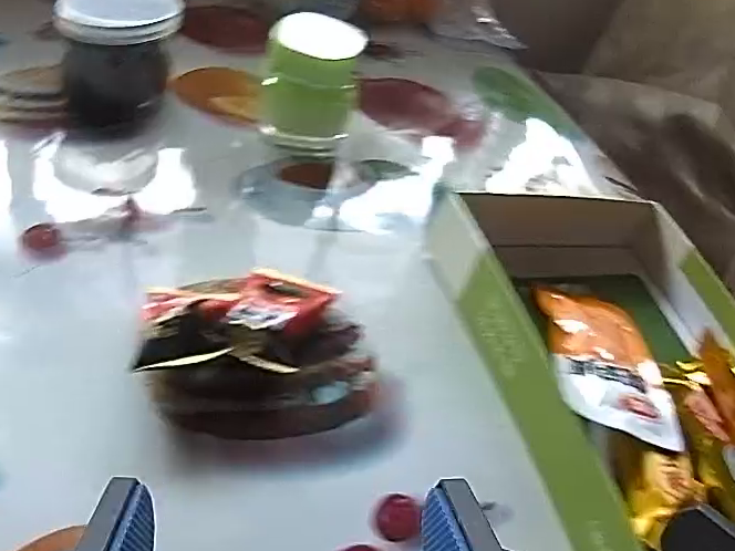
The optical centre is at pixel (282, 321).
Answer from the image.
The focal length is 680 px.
position of the white lid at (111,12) wrt camera, x right, y down, z forward, units mm?

[-93, -170, 337]

pos of the green jar relative to cam, x right, y down, z forward, in mm

[15, -126, 350]

